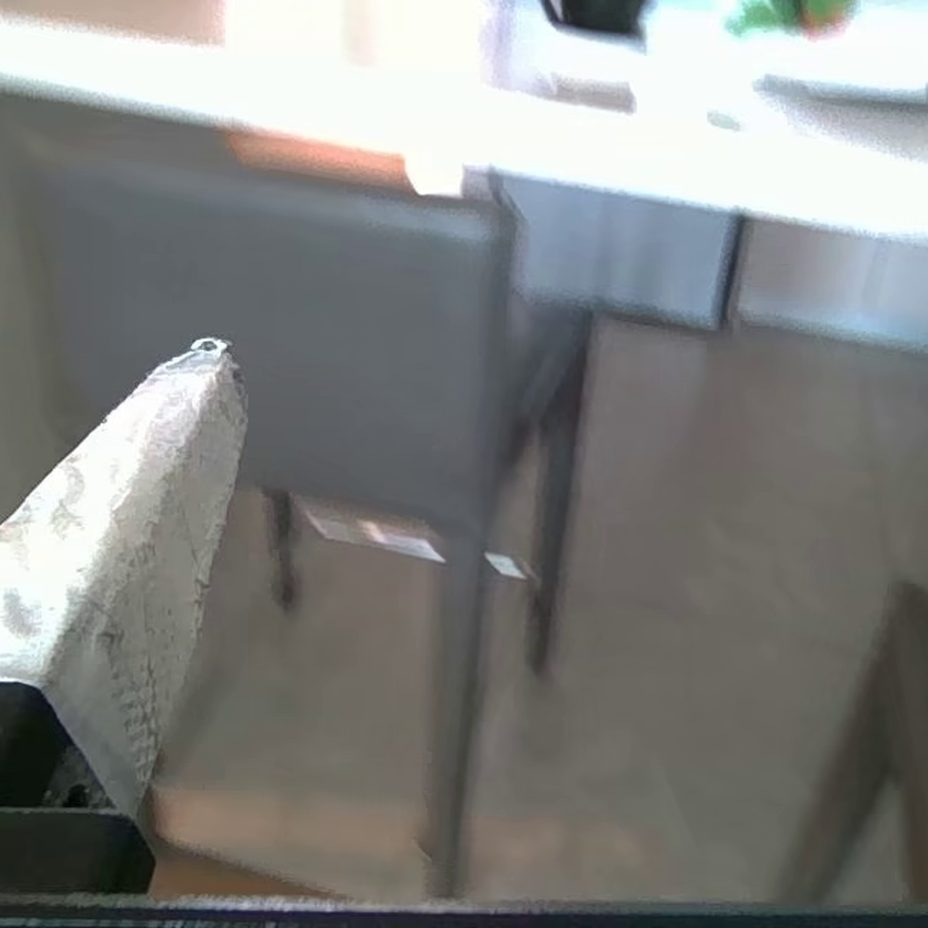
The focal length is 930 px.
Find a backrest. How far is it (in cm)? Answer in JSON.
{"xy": [334, 273], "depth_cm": 59.8}
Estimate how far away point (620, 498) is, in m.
1.689
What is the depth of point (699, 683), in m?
1.312
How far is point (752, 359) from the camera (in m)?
2.226
